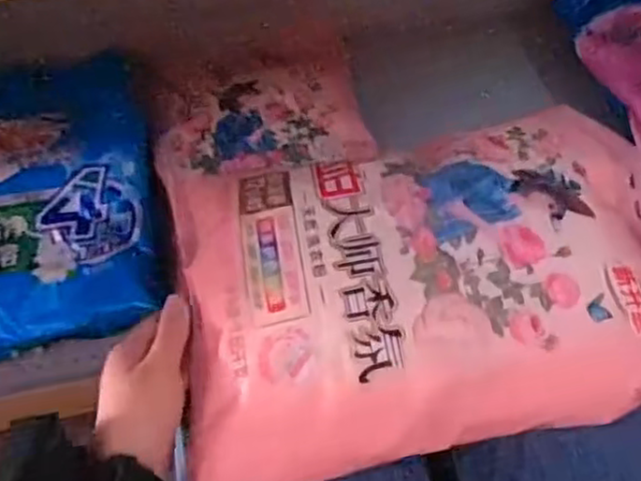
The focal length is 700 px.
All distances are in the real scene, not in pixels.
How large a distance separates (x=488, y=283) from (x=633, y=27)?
57.9 centimetres

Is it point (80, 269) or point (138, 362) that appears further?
point (80, 269)

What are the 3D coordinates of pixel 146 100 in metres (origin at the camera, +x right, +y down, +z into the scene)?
(-0.191, -0.158, 0.785)

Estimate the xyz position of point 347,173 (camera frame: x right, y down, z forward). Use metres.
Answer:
(0.021, -0.049, 0.501)

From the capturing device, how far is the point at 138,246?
2.365ft

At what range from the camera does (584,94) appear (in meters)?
0.792

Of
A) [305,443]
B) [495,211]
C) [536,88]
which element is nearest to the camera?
[305,443]

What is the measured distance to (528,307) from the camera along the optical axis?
429mm

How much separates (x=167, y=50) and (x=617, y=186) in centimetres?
52.1

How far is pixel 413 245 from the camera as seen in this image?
450 millimetres

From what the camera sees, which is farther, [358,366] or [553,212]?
[553,212]

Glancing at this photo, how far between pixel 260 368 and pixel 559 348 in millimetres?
179

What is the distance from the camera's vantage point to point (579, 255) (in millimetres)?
449

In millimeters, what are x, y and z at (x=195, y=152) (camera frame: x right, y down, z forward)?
(-133, -99, 768)

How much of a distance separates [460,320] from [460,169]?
11.7 cm

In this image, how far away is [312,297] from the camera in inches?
17.23

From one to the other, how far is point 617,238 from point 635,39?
18.74 inches

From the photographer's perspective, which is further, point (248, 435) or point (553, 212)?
point (553, 212)

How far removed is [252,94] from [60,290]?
0.299 metres

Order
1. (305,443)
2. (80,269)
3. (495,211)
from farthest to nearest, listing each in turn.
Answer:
(80,269)
(495,211)
(305,443)

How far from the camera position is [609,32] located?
835mm

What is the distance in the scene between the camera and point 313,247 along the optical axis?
0.457 metres

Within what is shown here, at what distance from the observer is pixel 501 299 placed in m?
0.432
